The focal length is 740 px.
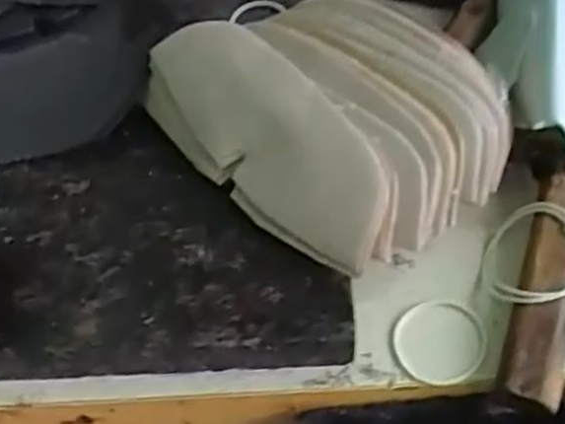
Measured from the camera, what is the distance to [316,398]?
0.325 meters

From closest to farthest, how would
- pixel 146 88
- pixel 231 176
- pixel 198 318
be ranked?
1. pixel 198 318
2. pixel 231 176
3. pixel 146 88

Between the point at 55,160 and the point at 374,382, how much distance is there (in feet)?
0.652

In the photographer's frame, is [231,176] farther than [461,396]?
Yes

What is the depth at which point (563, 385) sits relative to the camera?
1.026ft

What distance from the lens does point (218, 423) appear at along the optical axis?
1.117 ft

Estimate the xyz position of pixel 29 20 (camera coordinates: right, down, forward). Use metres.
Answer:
(-0.152, -0.115, 0.453)

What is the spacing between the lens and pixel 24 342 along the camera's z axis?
31.9 centimetres

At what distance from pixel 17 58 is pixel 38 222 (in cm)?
11.7

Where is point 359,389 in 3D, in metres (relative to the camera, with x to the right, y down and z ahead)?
(0.034, 0.078, 0.324)

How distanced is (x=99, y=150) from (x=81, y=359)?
0.386 ft

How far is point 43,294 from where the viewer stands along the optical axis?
335 mm

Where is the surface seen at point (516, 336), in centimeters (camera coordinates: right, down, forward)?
(10.2, 5.4, 31.7)

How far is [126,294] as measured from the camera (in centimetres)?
33.2

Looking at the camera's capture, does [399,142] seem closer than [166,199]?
Yes

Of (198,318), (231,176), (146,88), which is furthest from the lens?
(146,88)

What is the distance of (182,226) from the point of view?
0.358 meters

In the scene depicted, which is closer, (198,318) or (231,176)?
(198,318)

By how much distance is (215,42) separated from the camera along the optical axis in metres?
0.379

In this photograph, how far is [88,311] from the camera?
12.91 inches

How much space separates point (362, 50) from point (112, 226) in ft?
0.511

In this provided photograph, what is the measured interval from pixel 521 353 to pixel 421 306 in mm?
52

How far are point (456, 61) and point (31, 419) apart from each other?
0.274 metres
